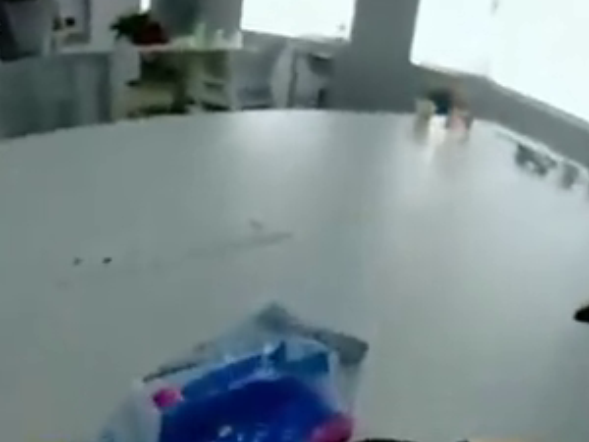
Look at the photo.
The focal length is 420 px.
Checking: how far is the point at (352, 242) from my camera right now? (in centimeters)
The camera is 53.9 centimeters from the point at (352, 242).
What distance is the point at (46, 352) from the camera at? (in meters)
Close to 0.293 meters.
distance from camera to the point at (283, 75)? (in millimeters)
About 2953 millimeters from the camera.
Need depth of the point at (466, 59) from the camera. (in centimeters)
234.4 centimeters.
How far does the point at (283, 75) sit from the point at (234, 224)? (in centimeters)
About 265.1 centimeters, straight-line.
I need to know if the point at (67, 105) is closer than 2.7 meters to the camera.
Yes
